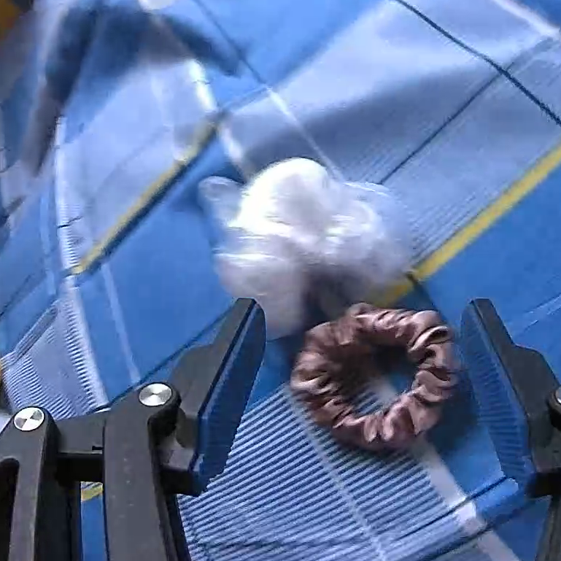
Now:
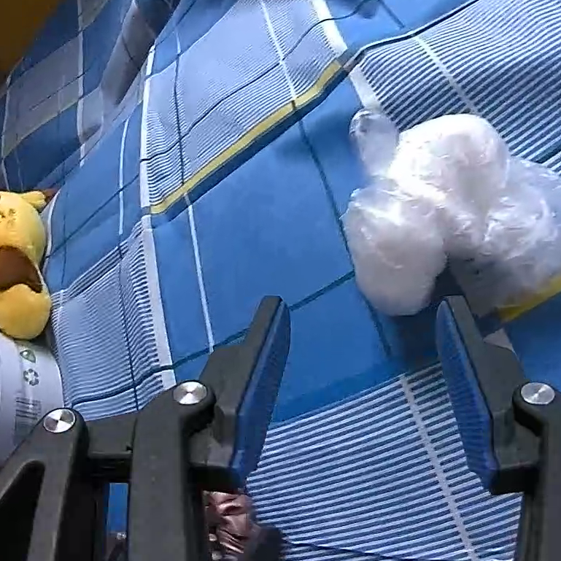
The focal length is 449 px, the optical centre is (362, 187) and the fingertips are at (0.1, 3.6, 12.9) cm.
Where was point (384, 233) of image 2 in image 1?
[247, 270]
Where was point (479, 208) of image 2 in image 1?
[319, 229]
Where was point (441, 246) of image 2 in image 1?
[297, 268]
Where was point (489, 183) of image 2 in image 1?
[321, 208]
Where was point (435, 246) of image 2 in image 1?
[292, 269]
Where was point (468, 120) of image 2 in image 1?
[299, 163]
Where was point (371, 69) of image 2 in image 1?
[235, 124]
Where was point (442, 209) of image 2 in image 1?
[289, 238]
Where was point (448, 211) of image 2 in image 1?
[295, 239]
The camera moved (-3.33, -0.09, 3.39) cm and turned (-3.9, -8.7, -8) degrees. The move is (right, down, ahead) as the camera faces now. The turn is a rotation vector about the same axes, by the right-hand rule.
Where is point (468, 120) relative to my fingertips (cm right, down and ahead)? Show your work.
Same point in image 1: (299, 163)
Lens distortion: small
Corrected for the turn = (299, 163) rotated by (3.9, 8.7, 8) degrees = (373, 129)
Disparity in x = 373 − 468 = -95 px
Pixels from centre = 373 − 362 = 11 px
Depth = (focal length × move right − pixels from centre × move ahead) / disparity = (449 × (-3.33) − 11 × 3.39) / (-95) = (-1495.17 − 37.29) / (-95) = -1532.46 / (-95) = 16.1 cm
Right of the camera ≈ 4.0 cm
Down from the camera ≈ -2.5 cm
Offset = (right, down, depth) − fingertips = (4.0, -2.5, 16.1) − (0.1, 3.6, 12.9) = (3.9, -6.1, 3.2) cm
Between the fingers? no
